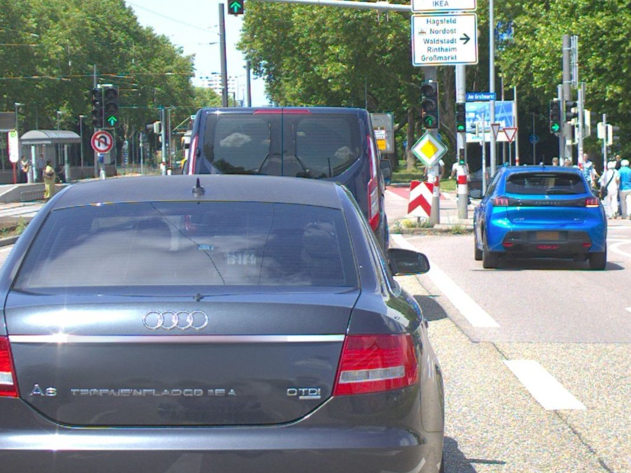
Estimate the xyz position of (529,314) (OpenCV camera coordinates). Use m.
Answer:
(2.08, 0.75, 19.75)

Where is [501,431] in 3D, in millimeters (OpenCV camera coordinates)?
(1038, 1081, 11381)

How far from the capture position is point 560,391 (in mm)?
13229

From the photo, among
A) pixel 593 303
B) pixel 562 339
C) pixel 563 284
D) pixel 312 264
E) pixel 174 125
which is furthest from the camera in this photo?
pixel 174 125

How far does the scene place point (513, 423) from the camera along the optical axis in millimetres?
11619

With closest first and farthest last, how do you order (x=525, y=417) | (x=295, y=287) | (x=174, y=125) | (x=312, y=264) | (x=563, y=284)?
(x=312, y=264) < (x=295, y=287) < (x=525, y=417) < (x=563, y=284) < (x=174, y=125)

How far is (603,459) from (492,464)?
597 mm

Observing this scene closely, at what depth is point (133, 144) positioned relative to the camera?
54.4m

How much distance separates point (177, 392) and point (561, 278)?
19433 mm

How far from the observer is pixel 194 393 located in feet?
22.0

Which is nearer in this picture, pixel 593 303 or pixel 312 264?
pixel 312 264

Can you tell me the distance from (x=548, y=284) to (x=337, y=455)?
59.6 feet

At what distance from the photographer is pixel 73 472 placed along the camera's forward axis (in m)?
6.56

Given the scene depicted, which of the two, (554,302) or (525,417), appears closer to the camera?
(525,417)

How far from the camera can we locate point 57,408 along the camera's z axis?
655cm

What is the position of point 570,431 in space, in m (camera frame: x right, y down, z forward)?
(1.40, 1.07, 11.19)

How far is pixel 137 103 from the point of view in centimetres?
5439

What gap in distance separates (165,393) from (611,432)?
507 cm

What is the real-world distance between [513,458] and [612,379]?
395 cm

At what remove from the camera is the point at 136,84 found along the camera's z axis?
54332 millimetres

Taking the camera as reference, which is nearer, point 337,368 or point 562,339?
point 337,368

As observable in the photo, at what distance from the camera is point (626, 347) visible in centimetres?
1647

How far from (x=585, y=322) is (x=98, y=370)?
13.0 m
